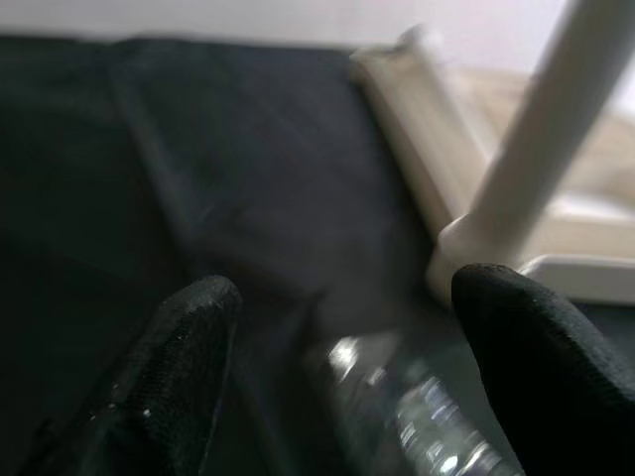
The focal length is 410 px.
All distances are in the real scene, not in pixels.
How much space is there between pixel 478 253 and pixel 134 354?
220mm

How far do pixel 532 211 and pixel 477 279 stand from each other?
16.5cm

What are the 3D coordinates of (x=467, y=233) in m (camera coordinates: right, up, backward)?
(0.090, 0.003, -0.249)

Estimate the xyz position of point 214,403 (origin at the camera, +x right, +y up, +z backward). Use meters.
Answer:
(-0.021, -0.033, -0.081)

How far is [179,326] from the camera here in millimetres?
71

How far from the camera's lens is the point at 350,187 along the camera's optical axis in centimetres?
34.9

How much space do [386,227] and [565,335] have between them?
0.827 feet

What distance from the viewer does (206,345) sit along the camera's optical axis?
7.6cm

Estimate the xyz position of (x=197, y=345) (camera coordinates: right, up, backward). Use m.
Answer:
(-0.022, -0.019, -0.072)

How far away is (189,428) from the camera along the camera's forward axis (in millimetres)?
67

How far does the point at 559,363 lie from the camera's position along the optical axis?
0.064 m

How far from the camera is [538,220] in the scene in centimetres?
23.2

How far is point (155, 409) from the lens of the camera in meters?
0.059

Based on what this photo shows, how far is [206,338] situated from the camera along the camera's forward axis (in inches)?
3.01

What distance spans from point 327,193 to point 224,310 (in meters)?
0.256

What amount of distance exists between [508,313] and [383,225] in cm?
24.2

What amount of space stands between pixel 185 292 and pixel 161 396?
2.6 centimetres

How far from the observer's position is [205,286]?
3.44 inches
